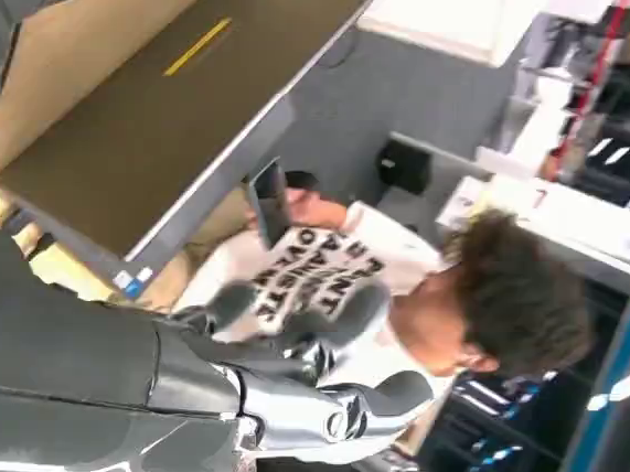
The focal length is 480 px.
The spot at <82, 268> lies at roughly 20.7 inches from the camera.
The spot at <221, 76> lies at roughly 13.2 inches from the camera.
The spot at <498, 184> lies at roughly 104.8 inches from the camera.
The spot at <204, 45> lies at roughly 15.2 inches from the camera.
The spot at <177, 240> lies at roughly 24.8 inches from the camera.
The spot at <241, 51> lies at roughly 13.9 inches from the camera.
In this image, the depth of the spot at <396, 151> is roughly 115.1 inches.
